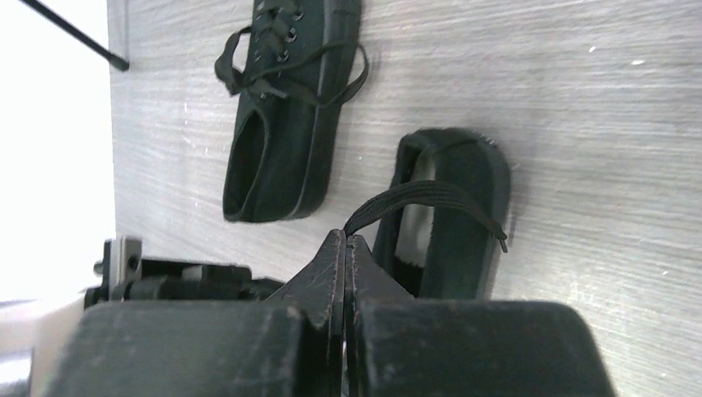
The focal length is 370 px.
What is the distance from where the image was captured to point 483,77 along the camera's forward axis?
0.747 ft

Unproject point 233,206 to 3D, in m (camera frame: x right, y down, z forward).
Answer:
(-0.092, 0.006, 0.290)

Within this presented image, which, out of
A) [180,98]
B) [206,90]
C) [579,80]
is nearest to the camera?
[579,80]

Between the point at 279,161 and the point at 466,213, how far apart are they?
14.9cm

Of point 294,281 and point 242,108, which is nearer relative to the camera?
point 294,281

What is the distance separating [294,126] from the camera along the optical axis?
0.921ft

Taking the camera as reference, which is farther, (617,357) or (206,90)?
(206,90)

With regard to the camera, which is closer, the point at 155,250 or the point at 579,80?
the point at 579,80

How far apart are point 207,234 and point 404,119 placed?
0.30 metres

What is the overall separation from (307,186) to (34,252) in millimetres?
602

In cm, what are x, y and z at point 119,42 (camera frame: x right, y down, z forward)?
(-35.1, -23.7, 55.6)

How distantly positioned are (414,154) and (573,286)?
0.12 m

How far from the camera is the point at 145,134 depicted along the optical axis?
0.53 m

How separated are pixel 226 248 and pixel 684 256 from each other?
1.301 feet

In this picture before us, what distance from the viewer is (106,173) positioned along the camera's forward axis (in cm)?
64.0

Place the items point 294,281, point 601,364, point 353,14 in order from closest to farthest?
point 601,364 < point 294,281 < point 353,14

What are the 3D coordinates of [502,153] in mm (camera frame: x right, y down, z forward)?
(91, -27, 221)

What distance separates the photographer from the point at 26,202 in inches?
23.55

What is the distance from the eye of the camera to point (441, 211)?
199mm

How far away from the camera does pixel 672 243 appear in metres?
0.18

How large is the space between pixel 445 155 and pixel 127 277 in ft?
0.48

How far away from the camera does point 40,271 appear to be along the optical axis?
2.076 feet

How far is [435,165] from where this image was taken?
18.2 centimetres
